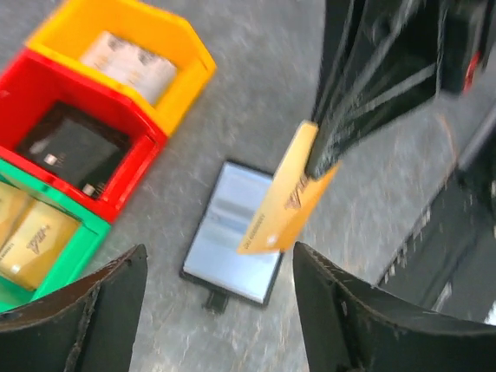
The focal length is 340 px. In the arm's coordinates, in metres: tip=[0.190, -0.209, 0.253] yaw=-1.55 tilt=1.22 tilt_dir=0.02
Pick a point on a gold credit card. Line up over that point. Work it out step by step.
Gold credit card: pixel (292, 197)
Going straight down, the gripper lands at: (216, 303)
Gap right in the image ≈ 0.043 m
Gap up in the image ≈ 0.043 m
Image right, in the arm's axes = (cos(yaw), sin(yaw)) = (cos(-1.55), sin(-1.55)) = (0.021, -1.000)
Image up, in the arm's axes = (-sin(yaw), cos(yaw)) = (1.000, 0.021)
Move = gap right × image right + gap up × image up = 0.043 × (0.021, -1.000) + 0.043 × (1.000, 0.021) = (0.044, -0.042) m
Goal = tip + move = (0.190, -0.209) + (0.044, -0.042) = (0.234, -0.251) m
Distance to move = √(0.044² + (-0.042)²) = 0.061 m
Lined up already (within 0.02 m)? 0.061 ≥ 0.02, so no
